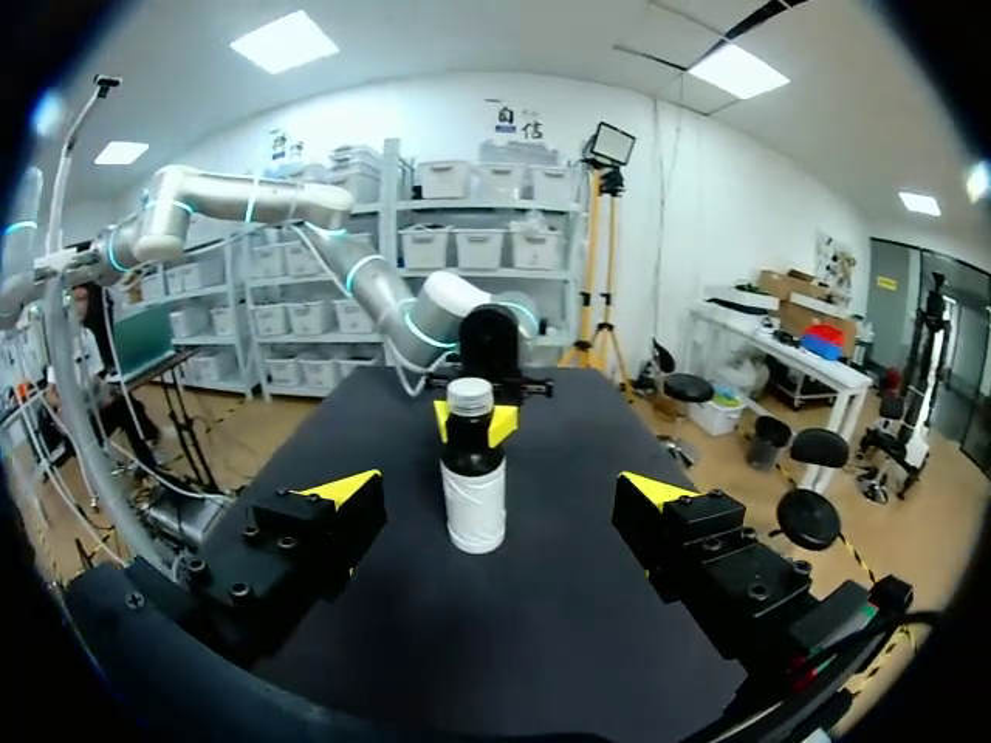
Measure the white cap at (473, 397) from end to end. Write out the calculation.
Physical span ≈ 4.0 cm
Opposite edges: (446, 397), (493, 397)
Span in pixels = 493 − 446 = 47 px
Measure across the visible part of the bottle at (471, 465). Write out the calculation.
Physical span ≈ 6.2 cm
Opposite edges: (440, 465), (505, 465)
Span in pixels = 505 − 440 = 65 px
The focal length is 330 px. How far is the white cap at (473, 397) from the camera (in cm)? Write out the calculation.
Distance from the camera = focal length × physical span / span in pixels = 330 × 4.0 / 47 = 28.1 cm
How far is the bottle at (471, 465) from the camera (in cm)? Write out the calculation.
Distance from the camera = focal length × physical span / span in pixels = 330 × 6.2 / 65 = 31.5 cm
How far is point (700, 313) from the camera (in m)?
2.177
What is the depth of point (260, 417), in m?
1.818
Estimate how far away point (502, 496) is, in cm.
32.3
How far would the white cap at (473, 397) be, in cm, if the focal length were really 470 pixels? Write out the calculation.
Distance from the camera = focal length × physical span / span in pixels = 470 × 4.0 / 47 = 40.0 cm
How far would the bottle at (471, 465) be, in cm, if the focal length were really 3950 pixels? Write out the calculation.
Distance from the camera = focal length × physical span / span in pixels = 3950 × 6.2 / 65 = 376.8 cm
